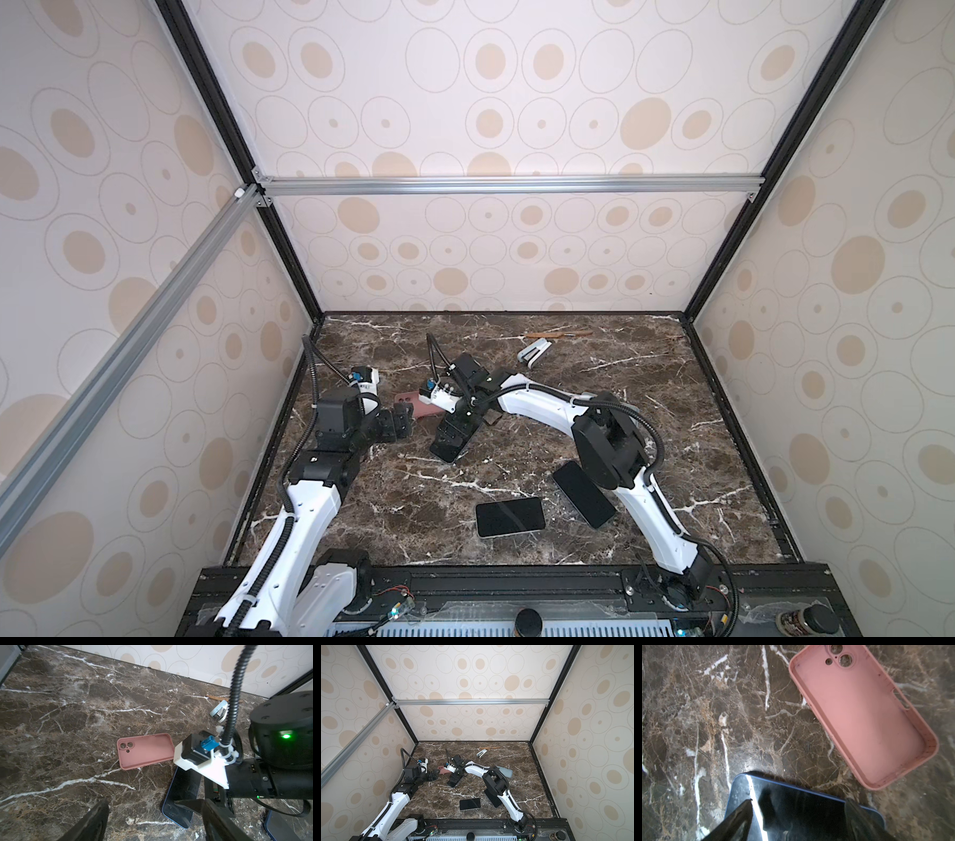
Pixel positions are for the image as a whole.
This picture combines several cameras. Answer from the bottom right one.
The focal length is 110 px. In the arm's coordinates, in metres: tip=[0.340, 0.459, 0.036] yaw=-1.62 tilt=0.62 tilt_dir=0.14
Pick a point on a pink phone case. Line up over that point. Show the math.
Pink phone case: at (862, 721)
Spot straight below the gripper: (798, 799)
Error right in the image ≈ 0.065 m
Error up in the image ≈ 0.072 m
Image right, in the arm's axes = (cos(yaw), sin(yaw)) = (cos(-1.62), sin(-1.62)) = (-0.049, -0.999)
Image up, in the arm's axes = (-sin(yaw), cos(yaw)) = (0.999, -0.049)
Move = error right × image right + error up × image up = 0.065 × (-0.049, -0.999) + 0.072 × (0.999, -0.049) = (0.069, -0.068) m
Target = tip + move = (0.340, 0.459) + (0.069, -0.068) = (0.409, 0.391) m
Length of the move = √(0.069² + (-0.068)²) = 0.097 m
Lined up before the move (within 0.02 m)? 0.097 ≥ 0.02, so no
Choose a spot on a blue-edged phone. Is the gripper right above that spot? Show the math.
Blue-edged phone: at (802, 816)
Spot straight below the gripper: (798, 799)
Error right in the image ≈ 0.004 m
Error up in the image ≈ -0.014 m
Image right, in the arm's axes = (cos(yaw), sin(yaw)) = (cos(-1.62), sin(-1.62)) = (-0.049, -0.999)
Image up, in the arm's axes = (-sin(yaw), cos(yaw)) = (0.999, -0.049)
Move = error right × image right + error up × image up = 0.004 × (-0.049, -0.999) + (-0.014) × (0.999, -0.049) = (-0.014, -0.003) m
Target = tip + move = (0.340, 0.459) + (-0.014, -0.003) = (0.326, 0.456) m
Length of the move = √((-0.014)² + (-0.003)²) = 0.014 m
Lined up (within 0.02 m)? 0.014 < 0.02, so yes
